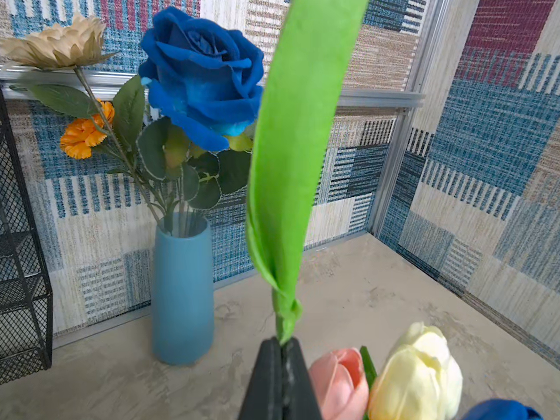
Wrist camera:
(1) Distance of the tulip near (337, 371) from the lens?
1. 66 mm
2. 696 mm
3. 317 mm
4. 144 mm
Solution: 4.
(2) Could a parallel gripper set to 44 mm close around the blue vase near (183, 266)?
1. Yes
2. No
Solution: 2.
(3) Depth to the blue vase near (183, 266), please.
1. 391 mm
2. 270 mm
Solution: 1.
